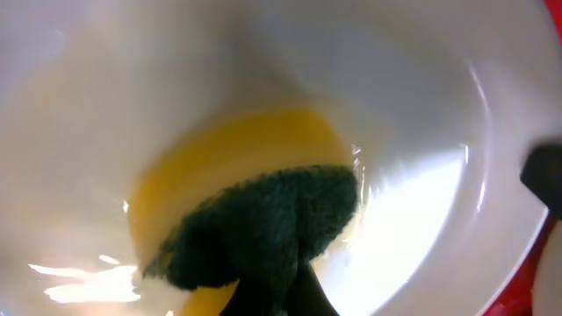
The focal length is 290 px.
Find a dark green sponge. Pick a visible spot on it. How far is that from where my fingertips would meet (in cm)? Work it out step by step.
Where the fingertips would meet: at (278, 259), depth ≈ 9.5 cm
Dark green sponge: at (268, 224), depth ≈ 8.2 cm
Forward = object depth − fingertip depth = 8.2 − 9.5 = -1.3 cm
Right of the fingertips ≈ -0.3 cm
Down from the fingertips ≈ -1.5 cm
Straight-line distance = √(forward² + right² + down²) = √((-1.3)² + (-0.3)² + (-1.5)²) = 2.0 cm
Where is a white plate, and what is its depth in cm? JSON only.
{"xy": [440, 68], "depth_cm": 8.8}
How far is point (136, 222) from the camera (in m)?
0.085
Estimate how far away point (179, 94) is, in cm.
7.2
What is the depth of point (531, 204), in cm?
12.2
